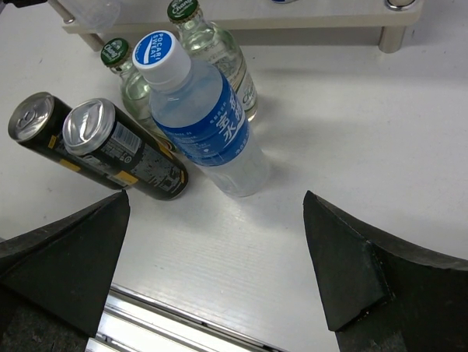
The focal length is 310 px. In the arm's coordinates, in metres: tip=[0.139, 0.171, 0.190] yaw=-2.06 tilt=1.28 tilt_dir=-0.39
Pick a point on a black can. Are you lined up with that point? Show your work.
Black can: at (36, 120)
Going straight down, the gripper lands at: (277, 248)
Error right in the image ≈ -0.193 m
Error up in the image ≈ 0.103 m
Image right, in the arm's axes = (cos(yaw), sin(yaw)) = (cos(-2.06), sin(-2.06)) = (-0.470, -0.883)
Image up, in the arm's axes = (-sin(yaw), cos(yaw)) = (0.883, -0.470)
Move = error right * image right + error up * image up = -0.193 * (-0.470, -0.883) + 0.103 * (0.883, -0.470) = (0.182, 0.122) m
New position = tip + move = (0.139, 0.171) + (0.182, 0.122) = (0.321, 0.293) m
Distance to move = sqrt(0.182^2 + 0.122^2) = 0.219 m
Lined up (within 0.02 m)? 0.219 >= 0.02, so no
